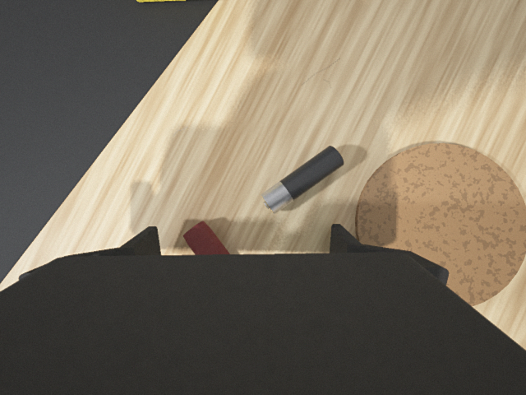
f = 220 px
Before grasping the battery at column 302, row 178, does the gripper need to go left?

no

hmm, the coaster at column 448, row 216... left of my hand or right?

right

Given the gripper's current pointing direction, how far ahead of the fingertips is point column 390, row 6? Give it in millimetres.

48 millimetres

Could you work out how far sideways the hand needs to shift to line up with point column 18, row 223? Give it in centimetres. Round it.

left: 15 centimetres

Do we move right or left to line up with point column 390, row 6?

right

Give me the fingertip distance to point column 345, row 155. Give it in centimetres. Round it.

8 centimetres

